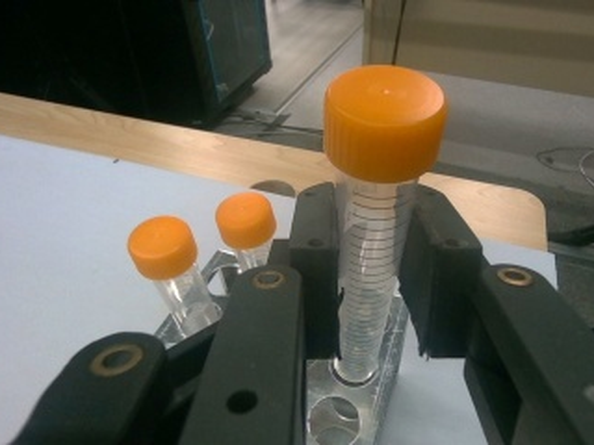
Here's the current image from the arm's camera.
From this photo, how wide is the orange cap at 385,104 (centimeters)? 1.9
